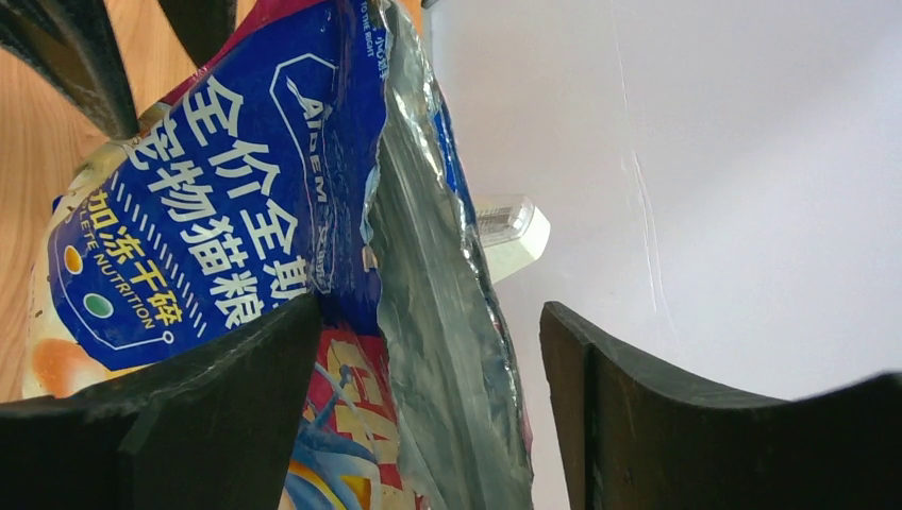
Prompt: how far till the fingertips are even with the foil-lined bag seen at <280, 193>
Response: About 2.9 cm.

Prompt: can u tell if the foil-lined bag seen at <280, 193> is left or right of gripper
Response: Left.

